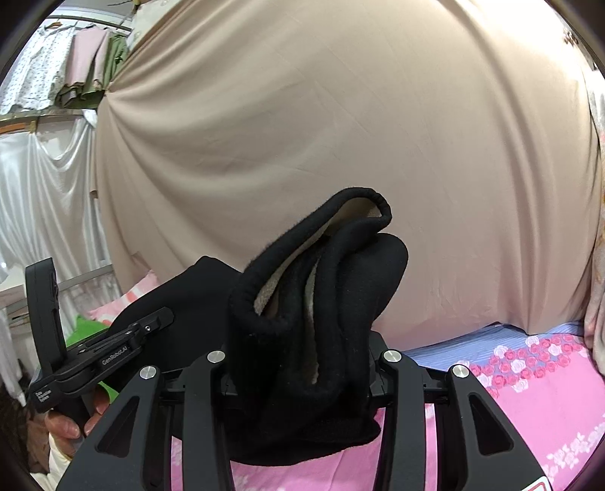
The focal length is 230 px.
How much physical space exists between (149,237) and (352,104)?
69.9 centimetres

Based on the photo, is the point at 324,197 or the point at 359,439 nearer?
the point at 359,439

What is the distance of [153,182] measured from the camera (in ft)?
1.729

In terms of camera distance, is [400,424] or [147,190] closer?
[400,424]

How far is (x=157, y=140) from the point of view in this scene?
1.455 feet

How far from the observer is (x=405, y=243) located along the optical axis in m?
0.369

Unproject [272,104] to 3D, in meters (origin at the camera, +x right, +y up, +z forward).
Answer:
(-0.054, 0.258, 0.339)

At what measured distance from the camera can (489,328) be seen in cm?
42.9

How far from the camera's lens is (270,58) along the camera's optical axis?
0.308 m

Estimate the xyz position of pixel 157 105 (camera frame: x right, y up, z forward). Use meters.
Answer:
(-0.373, 0.380, 0.417)

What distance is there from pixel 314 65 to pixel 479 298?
1.780ft

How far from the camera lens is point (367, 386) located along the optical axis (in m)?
0.067

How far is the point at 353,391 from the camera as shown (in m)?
0.065

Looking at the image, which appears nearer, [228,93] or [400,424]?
[400,424]

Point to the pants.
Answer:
(314, 272)

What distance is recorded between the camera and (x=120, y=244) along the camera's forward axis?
2.483ft

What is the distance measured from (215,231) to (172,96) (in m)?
0.361

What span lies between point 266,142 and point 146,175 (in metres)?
0.422
